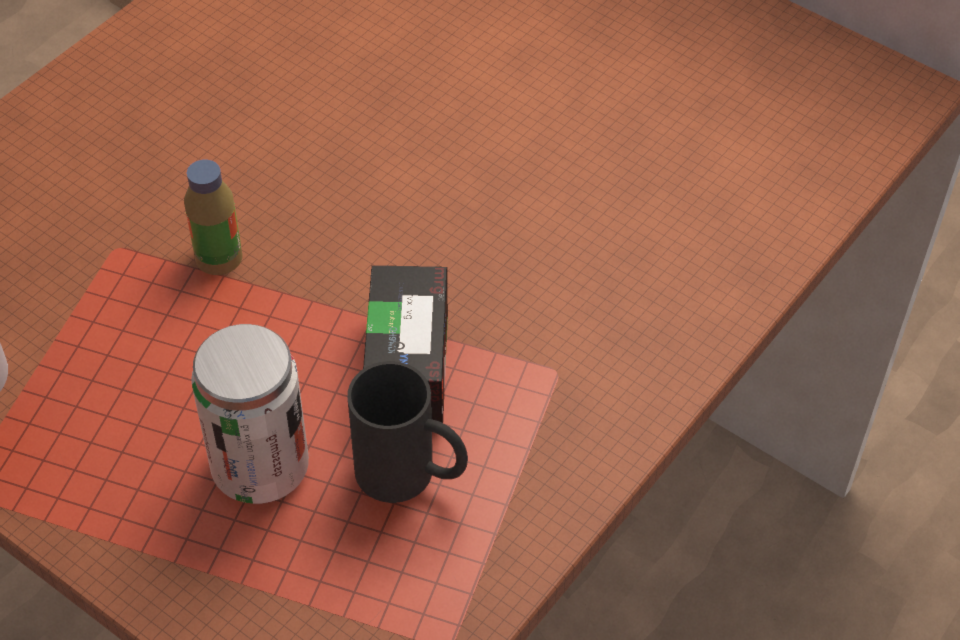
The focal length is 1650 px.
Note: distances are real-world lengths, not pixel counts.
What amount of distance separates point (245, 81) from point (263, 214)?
188 mm

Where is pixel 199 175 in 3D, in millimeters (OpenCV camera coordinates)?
(-250, -129, 1472)

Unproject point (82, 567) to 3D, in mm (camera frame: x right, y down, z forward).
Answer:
(-327, 204, 1360)

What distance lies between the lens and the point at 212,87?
1710 mm

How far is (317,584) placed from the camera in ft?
4.432

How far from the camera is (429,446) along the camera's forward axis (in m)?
1.373

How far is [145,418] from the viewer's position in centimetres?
145.1

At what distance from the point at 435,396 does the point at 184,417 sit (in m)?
0.227

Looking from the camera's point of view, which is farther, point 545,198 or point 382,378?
point 545,198

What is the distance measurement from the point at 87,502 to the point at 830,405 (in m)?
1.149

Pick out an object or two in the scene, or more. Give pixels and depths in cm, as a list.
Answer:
- box [410,323]: 142.9 cm
- mug [400,448]: 133.7 cm

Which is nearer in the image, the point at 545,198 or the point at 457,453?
the point at 457,453

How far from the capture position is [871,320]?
80.90 inches

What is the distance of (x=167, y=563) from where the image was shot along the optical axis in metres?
1.362

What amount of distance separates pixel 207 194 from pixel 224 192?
0.71 inches

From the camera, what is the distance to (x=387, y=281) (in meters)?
1.458

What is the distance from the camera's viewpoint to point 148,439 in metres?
1.438
